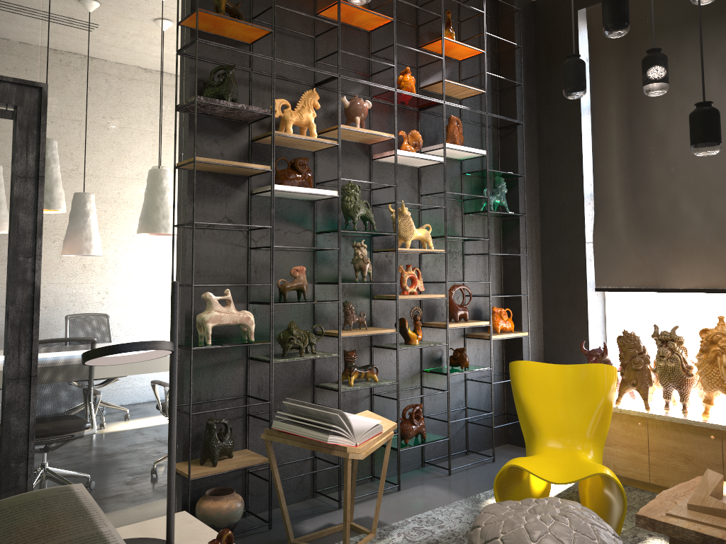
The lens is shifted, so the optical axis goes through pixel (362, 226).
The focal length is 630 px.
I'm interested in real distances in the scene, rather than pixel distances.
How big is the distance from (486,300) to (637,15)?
2.58m

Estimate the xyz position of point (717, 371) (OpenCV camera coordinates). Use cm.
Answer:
(213, 87, 376)

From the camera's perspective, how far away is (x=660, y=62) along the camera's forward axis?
3.14 meters

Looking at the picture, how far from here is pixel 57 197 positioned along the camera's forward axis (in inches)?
128

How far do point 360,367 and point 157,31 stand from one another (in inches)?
96.0

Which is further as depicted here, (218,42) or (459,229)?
(459,229)

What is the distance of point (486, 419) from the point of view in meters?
5.20

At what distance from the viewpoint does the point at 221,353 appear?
372 centimetres

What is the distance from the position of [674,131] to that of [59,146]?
4.17m

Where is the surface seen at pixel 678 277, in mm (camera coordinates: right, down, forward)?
(2320, 374, 4616)

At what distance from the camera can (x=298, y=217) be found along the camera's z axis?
4.13 m

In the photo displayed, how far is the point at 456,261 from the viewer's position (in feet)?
16.7

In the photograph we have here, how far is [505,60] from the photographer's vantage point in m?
5.57

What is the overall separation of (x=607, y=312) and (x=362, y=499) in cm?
266

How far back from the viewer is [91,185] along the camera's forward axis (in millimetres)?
3366

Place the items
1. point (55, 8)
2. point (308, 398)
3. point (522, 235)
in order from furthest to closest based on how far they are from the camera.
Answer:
1. point (522, 235)
2. point (308, 398)
3. point (55, 8)

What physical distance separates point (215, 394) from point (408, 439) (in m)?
1.44

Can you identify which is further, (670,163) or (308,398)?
(670,163)

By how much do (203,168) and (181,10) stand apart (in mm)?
985

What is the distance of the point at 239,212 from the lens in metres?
3.86

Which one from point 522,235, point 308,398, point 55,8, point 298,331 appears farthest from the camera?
point 522,235

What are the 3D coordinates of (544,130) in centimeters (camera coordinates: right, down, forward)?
(161, -85, 558)

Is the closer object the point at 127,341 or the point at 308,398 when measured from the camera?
the point at 127,341
